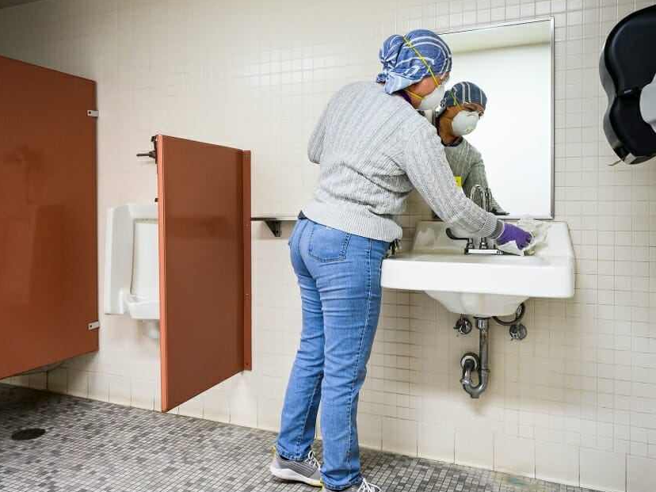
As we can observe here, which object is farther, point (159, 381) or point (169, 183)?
point (159, 381)

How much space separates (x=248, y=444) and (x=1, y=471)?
90 cm

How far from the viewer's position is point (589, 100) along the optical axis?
195 centimetres

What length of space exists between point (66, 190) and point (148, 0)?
943mm

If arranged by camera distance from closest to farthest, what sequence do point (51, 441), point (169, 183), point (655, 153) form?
point (655, 153)
point (169, 183)
point (51, 441)

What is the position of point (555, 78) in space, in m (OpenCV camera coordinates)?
(0.76, -0.56, 1.99)

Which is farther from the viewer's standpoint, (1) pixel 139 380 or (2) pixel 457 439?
(1) pixel 139 380

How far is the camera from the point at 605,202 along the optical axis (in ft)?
6.41

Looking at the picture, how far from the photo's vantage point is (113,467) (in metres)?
2.13

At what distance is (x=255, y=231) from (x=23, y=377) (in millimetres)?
1621

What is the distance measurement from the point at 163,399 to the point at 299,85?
4.30 feet

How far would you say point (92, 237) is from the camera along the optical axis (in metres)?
2.80

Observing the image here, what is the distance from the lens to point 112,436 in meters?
2.42

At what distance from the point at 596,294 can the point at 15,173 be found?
90.4 inches

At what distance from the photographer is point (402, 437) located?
2257mm

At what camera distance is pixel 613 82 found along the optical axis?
1.55 metres

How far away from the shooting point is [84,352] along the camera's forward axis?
9.13 feet

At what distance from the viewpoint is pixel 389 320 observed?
2.28m

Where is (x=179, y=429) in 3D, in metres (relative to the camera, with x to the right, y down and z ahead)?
(-0.64, 0.79, 2.50)

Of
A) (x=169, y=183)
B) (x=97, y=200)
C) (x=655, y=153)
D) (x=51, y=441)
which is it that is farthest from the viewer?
(x=97, y=200)

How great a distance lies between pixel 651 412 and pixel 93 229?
2.44 m

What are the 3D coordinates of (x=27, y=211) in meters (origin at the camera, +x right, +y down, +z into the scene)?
(-1.29, -0.15, 2.47)

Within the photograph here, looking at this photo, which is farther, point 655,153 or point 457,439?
point 457,439
